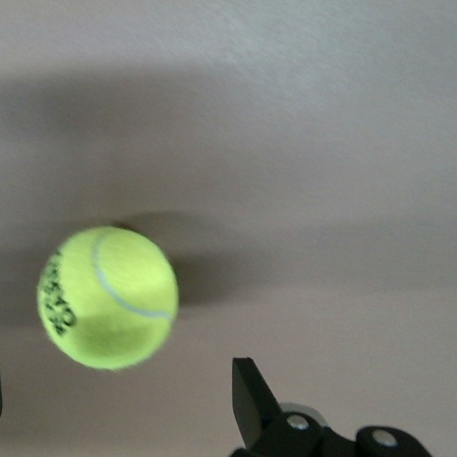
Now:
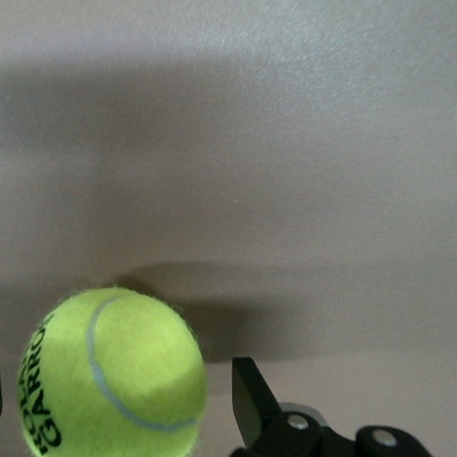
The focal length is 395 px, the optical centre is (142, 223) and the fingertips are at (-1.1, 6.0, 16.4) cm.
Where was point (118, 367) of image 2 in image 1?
[114, 272]
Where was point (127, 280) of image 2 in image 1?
[122, 225]
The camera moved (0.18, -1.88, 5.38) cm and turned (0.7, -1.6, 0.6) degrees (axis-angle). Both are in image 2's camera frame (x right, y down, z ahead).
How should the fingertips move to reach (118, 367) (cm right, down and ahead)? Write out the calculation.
Same point in image 1: (114, 272)
Lens distortion: small
Without the rotation = (114, 272) rotated by (-0.7, 1.6, -0.6) degrees = (126, 277)
Parallax in y = 277 - 367 = -90 px
Pixels from centre = 277 - 223 = 54 px
Depth = (focal length × move down - pixels from centre × move ahead) / parallax = (395 × (-1.88) - 54 × 5.38) / (-90) = (-742.6 - 290.52) / (-90) = -1033.12 / (-90) = 11.5 cm
Right of the camera = (x - centre x) × depth / focal length = (118 - 142) × 11.5 / 395 = -0.7 cm
Down from the camera = (y - centre y) × depth / focal length = (367 - 223) × 11.5 / 395 = 4.2 cm
Offset = (right, down, depth) - fingertips = (-0.7, 4.2, 11.5) - (-1.1, 6.0, 16.4) = (0.4, -1.8, -4.9) cm
Between the fingers? no
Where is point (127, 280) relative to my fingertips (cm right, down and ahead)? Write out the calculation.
Same point in image 1: (122, 225)
Lens distortion: small
Without the rotation = (122, 225) rotated by (-0.7, 1.6, -0.6) degrees = (133, 230)
Parallax in y = 230 - 280 = -50 px
Pixels from centre = 230 - 223 = 7 px
Depth = (focal length × move down - pixels from centre × move ahead) / parallax = (395 × (-1.88) - 7 × 5.38) / (-50) = (-742.6 - 37.66) / (-50) = -780.26 / (-50) = 15.6 cm
Right of the camera = (x - centre x) × depth / focal length = (127 - 142) × 15.6 / 395 = -0.6 cm
Down from the camera = (y - centre y) × depth / focal length = (280 - 223) × 15.6 / 395 = 2.3 cm
Offset = (right, down, depth) - fingertips = (-0.6, 2.3, 15.6) - (-1.1, 6.0, 16.4) = (0.5, -3.7, -0.8) cm
Between the fingers? no
